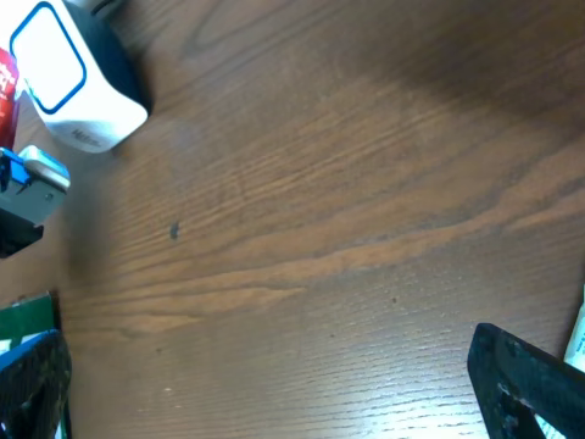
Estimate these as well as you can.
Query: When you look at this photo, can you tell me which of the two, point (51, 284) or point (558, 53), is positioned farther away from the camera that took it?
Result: Point (51, 284).
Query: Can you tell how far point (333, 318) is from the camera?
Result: 29.0 cm.
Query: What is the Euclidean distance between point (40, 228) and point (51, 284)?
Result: 11.9 cm.
